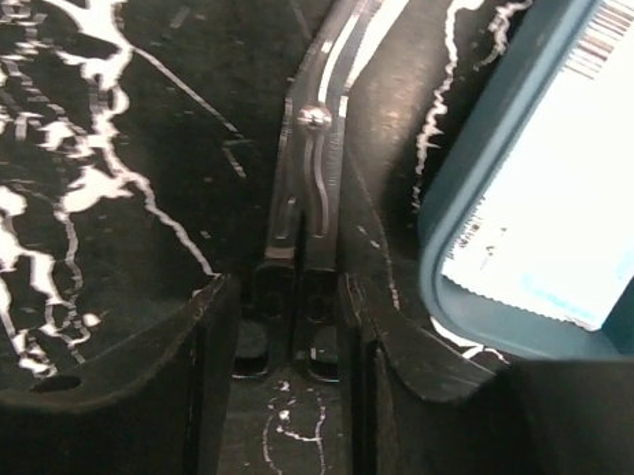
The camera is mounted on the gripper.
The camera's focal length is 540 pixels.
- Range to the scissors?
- Around 15.8 cm
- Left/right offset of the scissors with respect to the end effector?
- Right: 0.2 cm
